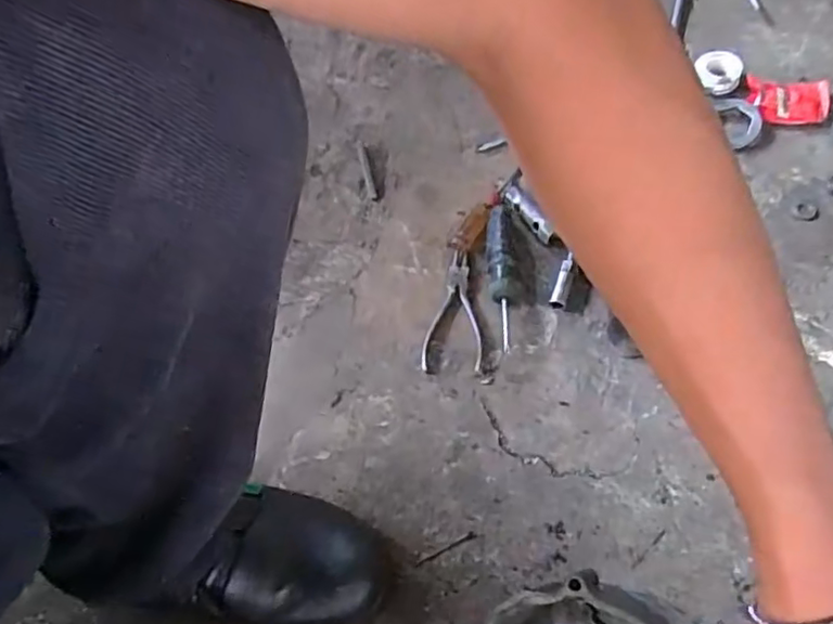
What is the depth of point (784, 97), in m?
0.69
